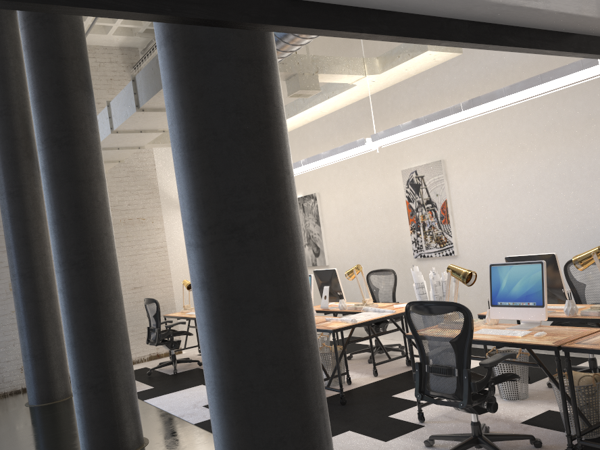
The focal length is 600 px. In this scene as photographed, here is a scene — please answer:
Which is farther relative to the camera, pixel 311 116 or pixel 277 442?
pixel 311 116

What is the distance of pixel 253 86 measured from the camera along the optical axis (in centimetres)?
253

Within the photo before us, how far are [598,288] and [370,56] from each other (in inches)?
170

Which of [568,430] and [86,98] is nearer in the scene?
[568,430]

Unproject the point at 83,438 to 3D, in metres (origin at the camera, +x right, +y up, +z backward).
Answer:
(-1.84, -1.81, -5.08)

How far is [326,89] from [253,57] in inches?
167

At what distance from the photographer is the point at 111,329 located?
5.14 meters

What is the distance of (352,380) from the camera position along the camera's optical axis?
6.47 metres

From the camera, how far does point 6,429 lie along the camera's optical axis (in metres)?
6.60

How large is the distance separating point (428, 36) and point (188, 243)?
129 centimetres

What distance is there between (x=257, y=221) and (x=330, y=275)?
15.5 feet

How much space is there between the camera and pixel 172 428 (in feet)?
18.6

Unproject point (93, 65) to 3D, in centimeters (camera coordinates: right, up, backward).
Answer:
(-333, 257, -982)

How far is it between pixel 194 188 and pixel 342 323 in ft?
11.8

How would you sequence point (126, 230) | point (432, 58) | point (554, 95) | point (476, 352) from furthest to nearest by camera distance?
point (126, 230) > point (476, 352) > point (554, 95) > point (432, 58)

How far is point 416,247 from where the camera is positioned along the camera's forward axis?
7.85 metres

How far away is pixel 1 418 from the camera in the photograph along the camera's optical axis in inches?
282

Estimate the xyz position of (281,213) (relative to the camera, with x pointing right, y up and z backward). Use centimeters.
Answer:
(-8, 5, -254)

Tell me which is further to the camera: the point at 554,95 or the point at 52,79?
the point at 554,95

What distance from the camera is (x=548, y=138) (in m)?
6.12

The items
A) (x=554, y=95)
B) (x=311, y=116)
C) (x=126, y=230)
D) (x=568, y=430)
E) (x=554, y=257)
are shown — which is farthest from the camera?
(x=126, y=230)

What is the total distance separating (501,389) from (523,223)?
2.14m

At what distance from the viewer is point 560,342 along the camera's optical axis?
369 centimetres
